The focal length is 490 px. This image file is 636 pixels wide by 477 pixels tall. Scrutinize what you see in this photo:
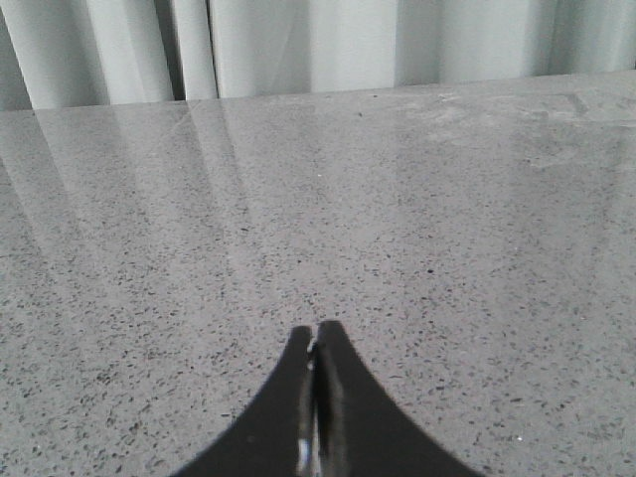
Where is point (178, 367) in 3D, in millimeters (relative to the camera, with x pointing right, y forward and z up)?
(-61, 219, -62)

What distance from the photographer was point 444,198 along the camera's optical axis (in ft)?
1.128

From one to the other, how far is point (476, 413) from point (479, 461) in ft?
0.065

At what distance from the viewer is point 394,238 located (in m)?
0.300

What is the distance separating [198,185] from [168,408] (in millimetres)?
229

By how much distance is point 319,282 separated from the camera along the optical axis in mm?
266

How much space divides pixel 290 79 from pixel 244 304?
17.71 inches

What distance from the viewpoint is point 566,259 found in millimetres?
268

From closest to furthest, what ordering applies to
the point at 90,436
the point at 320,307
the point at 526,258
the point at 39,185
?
1. the point at 90,436
2. the point at 320,307
3. the point at 526,258
4. the point at 39,185

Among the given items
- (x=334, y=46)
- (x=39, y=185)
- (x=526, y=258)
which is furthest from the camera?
(x=334, y=46)

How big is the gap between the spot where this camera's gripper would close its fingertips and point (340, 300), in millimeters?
135

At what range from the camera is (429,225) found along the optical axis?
1.022 ft

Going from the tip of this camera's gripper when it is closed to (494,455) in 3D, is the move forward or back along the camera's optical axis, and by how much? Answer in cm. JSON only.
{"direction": "forward", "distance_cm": 5.3}

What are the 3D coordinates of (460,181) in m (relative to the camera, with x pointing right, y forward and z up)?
(0.109, 0.366, 0.034)

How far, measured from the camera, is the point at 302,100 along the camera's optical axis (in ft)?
1.976

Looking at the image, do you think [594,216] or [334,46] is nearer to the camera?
[594,216]

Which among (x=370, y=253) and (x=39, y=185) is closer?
(x=370, y=253)

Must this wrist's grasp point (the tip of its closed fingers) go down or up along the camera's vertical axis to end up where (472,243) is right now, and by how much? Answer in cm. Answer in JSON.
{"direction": "up", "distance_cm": 2.2}

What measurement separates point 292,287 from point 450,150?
0.227 m

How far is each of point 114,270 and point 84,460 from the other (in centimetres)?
13.2

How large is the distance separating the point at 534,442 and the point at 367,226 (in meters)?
0.168

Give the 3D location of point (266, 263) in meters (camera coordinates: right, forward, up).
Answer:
(-0.028, 0.287, -0.022)

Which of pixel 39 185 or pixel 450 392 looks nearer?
pixel 450 392

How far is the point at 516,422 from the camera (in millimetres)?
181

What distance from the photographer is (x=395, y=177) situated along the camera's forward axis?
381mm

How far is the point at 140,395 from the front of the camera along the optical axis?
0.206 metres

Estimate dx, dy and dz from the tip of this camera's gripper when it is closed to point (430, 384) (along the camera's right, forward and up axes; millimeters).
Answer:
(44, 83, -32)
